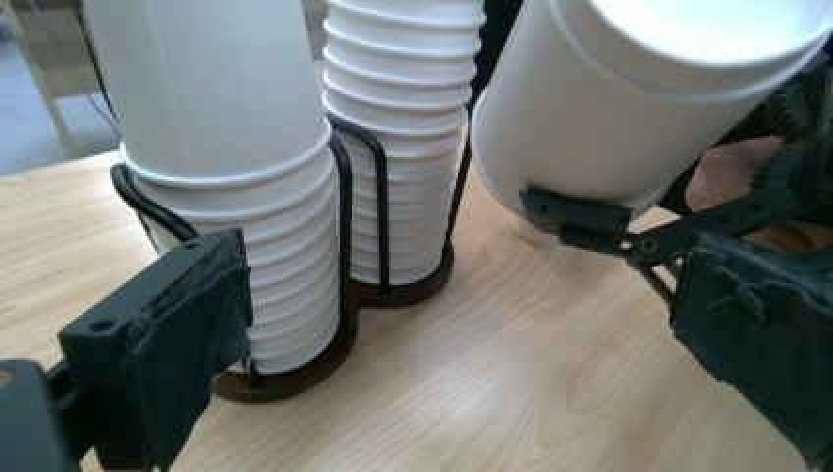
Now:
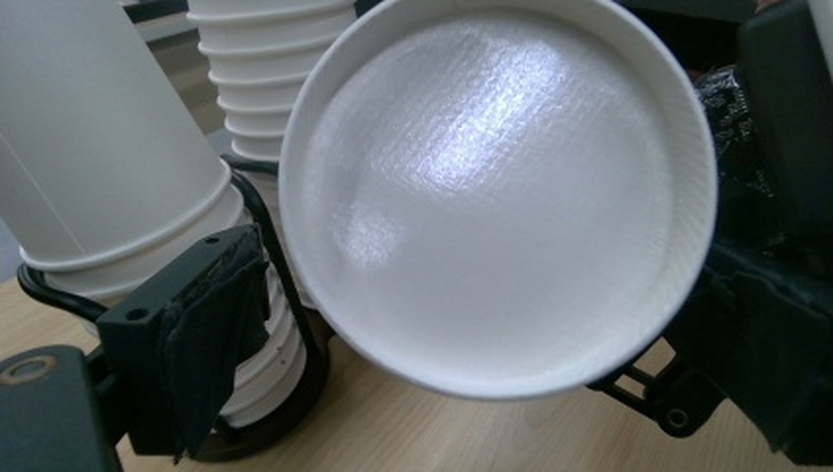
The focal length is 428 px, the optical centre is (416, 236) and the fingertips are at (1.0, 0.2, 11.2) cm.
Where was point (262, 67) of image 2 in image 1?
[381, 33]
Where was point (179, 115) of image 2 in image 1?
[304, 64]
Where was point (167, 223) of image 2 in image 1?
[267, 167]
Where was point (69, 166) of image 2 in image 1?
[205, 87]
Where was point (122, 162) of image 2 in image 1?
[249, 97]
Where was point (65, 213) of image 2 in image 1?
[185, 130]
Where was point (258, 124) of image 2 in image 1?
[360, 88]
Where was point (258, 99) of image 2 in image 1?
[366, 62]
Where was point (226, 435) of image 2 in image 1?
[251, 378]
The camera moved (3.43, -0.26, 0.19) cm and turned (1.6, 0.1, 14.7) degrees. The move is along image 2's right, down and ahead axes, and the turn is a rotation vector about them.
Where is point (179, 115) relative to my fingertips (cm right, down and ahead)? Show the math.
Match in image 1: (304, 64)
Lens distortion: small
Without the rotation = (304, 64) rotated by (-1.6, -0.1, -14.7) degrees = (266, 111)
Parallax in x = 266 − 179 = 87 px
Pixels from centre = 266 − 416 = -150 px
Depth = (focal length × move right − pixels from centre × move ahead) / parallax = (428 × 3.43 − (-150) × 0.19) / 87 = (1468.04 − (-28.5)) / 87 = 1496.54 / 87 = 17.2 cm
Right of the camera = (x − centre x) × depth / focal length = (179 − 416) × 17.2 / 428 = -9.5 cm
Down from the camera = (y − centre y) × depth / focal length = (115 − 236) × 17.2 / 428 = -4.9 cm
Offset = (right, down, depth) − fingertips = (-9.5, -4.9, 17.2) − (1.0, 0.2, 11.2) = (-10.5, -5.1, 6.0) cm
Between the fingers? no
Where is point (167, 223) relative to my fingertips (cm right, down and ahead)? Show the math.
Match in image 1: (267, 167)
Lens distortion: small
Without the rotation = (267, 167) rotated by (-1.6, -0.1, -14.7) degrees = (256, 219)
Parallax in x = 256 − 167 = 89 px
Pixels from centre = 256 − 416 = -160 px
Depth = (focal length × move right − pixels from centre × move ahead) / parallax = (428 × 3.43 − (-160) × 0.19) / 89 = (1468.04 − (-30.4)) / 89 = 1498.44 / 89 = 16.8 cm
Right of the camera = (x − centre x) × depth / focal length = (167 − 416) × 16.8 / 428 = -9.8 cm
Down from the camera = (y − centre y) × depth / focal length = (223 − 236) × 16.8 / 428 = -0.5 cm
Offset = (right, down, depth) − fingertips = (-9.8, -0.5, 16.8) − (1.0, 0.2, 11.2) = (-10.8, -0.7, 5.6) cm
Between the fingers? no
